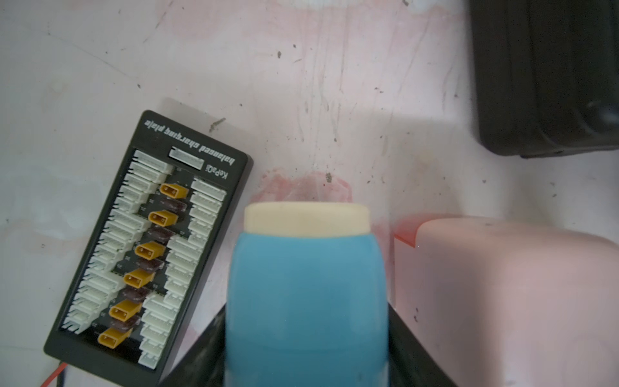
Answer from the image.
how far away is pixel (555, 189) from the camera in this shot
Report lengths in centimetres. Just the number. 15.1
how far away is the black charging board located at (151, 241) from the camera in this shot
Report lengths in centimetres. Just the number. 13.0
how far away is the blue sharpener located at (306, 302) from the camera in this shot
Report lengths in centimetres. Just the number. 5.8
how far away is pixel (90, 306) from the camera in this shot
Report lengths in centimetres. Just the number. 12.5
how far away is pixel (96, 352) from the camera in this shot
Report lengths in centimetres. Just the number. 12.3
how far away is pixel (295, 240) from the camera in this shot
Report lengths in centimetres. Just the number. 6.2
